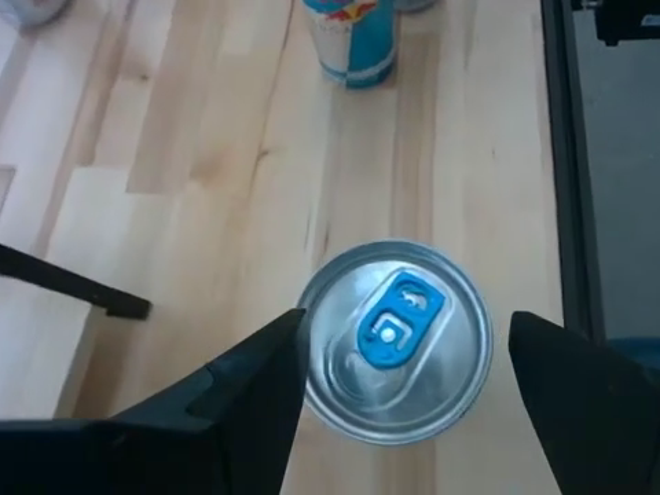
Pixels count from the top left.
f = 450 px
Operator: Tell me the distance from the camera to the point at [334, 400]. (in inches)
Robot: 4 inches
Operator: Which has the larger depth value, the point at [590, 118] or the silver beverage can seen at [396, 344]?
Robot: The point at [590, 118]
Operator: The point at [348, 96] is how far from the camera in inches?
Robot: 12 inches
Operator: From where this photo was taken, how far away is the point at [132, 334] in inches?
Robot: 11 inches
